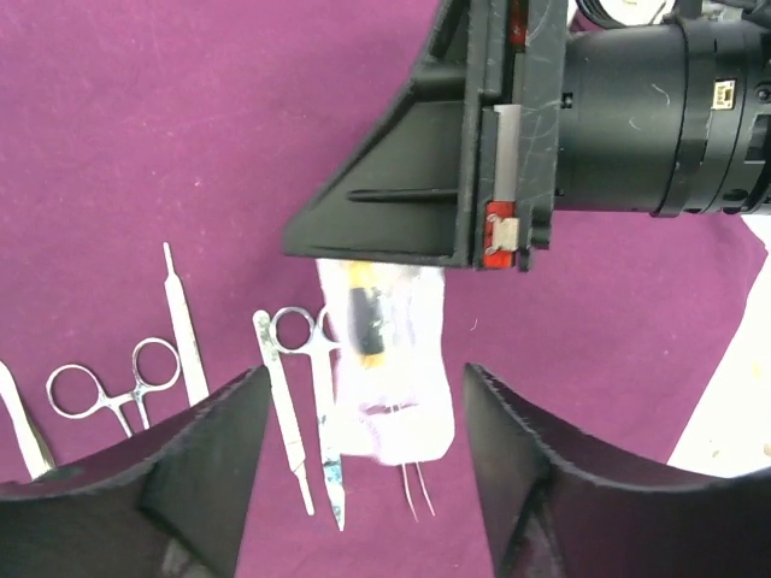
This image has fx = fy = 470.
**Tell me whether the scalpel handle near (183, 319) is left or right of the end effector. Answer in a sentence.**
To reach the scalpel handle near (183, 319), the hand has to go left.

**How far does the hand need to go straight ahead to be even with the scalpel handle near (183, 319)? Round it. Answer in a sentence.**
To be level with the scalpel handle near (183, 319), the gripper must still advance 0.08 meters.

